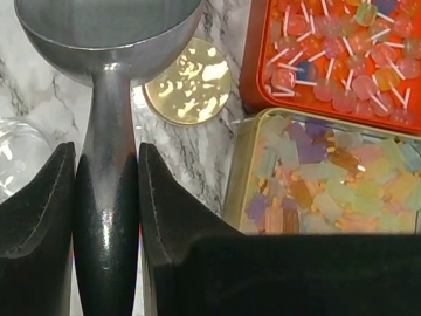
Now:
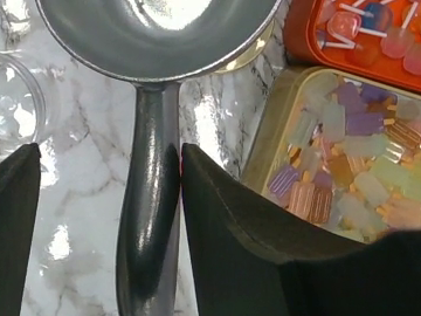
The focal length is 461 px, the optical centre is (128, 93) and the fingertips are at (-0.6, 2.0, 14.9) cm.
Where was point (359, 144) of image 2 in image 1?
[312, 170]
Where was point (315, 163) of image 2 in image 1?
[280, 190]
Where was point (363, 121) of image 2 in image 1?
[311, 151]
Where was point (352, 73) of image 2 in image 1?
[297, 109]
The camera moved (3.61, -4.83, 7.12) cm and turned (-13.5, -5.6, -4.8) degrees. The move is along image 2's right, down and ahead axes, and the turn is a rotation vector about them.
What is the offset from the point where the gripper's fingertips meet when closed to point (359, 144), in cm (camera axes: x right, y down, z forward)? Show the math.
Match in image 1: (312, 170)
Lens distortion: small
Without the rotation = (312, 170) rotated by (13.5, 5.6, 4.8) degrees = (360, 79)
Shift in y = 79 - 144 = -65 px
Pixels from centre = 79 - 93 = -14 px
Depth = (focal length * move down - pixels from centre * move ahead) / shift = (461 * (-4.83) - (-14) * 7.12) / (-65) = (-2226.63 - (-99.68)) / (-65) = -2126.95 / (-65) = 32.7 cm
Right of the camera ≈ 16.5 cm
Down from the camera ≈ 3.6 cm
From the fingertips = (right, down, depth) - fingertips = (16.5, 3.6, 32.7) - (-0.6, 2.0, 14.9) = (17.1, 1.6, 17.8) cm
Would closing now pinch that exact spot? no
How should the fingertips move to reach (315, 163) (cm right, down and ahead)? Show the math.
Match in image 1: (280, 190)
Lens distortion: small
Without the rotation = (280, 190) rotated by (13.5, 5.6, 4.8) degrees = (323, 96)
Shift in y = 96 - 163 = -67 px
Pixels from centre = 96 - 93 = 3 px
Depth = (focal length * move down - pixels from centre * move ahead) / shift = (461 * (-4.83) - 3 * 7.12) / (-67) = (-2226.63 - 21.36) / (-67) = -2247.99 / (-67) = 33.6 cm
Right of the camera = (x - centre x) * depth / focal length = (315 - 128) * 33.6 / 461 = 13.6 cm
Down from the camera = (y - centre y) * depth / focal length = (163 - 93) * 33.6 / 461 = 5.1 cm
From the fingertips = (right, down, depth) - fingertips = (13.6, 5.1, 33.6) - (-0.6, 2.0, 14.9) = (14.2, 3.1, 18.7) cm
Would closing now pinch that exact spot? no
